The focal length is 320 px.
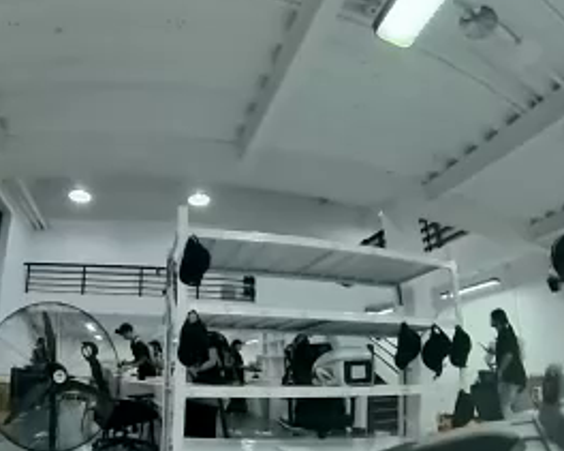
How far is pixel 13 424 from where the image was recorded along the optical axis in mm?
881

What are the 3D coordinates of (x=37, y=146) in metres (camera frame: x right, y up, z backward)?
(-1.755, 0.745, -2.076)

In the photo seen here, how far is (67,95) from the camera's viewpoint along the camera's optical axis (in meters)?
1.906

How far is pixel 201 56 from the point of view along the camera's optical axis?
1958 mm

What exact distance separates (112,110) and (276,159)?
4.410 ft

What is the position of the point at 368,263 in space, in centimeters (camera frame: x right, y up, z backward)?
(59.5, -24.3, -236.0)

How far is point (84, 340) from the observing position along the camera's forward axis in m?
1.348

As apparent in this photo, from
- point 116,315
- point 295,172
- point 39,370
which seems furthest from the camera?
point 116,315

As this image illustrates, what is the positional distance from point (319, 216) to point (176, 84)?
564.7 centimetres

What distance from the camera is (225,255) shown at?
2060 mm

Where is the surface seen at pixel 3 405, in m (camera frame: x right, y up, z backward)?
(-1.184, -0.738, -0.890)

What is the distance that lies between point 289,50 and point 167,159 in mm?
1164

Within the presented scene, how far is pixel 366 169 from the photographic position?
3264mm

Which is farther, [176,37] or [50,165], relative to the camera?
[50,165]

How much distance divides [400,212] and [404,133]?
2.423 feet

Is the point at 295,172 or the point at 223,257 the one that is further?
the point at 295,172

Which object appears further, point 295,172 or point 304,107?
point 295,172

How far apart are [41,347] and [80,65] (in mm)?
1713

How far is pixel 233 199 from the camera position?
6.962m

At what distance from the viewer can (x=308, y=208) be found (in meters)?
7.512

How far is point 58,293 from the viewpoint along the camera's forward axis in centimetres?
624.8

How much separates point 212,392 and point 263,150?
6.633 feet

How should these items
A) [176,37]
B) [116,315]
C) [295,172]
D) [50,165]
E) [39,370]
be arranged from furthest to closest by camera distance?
[116,315]
[295,172]
[50,165]
[176,37]
[39,370]
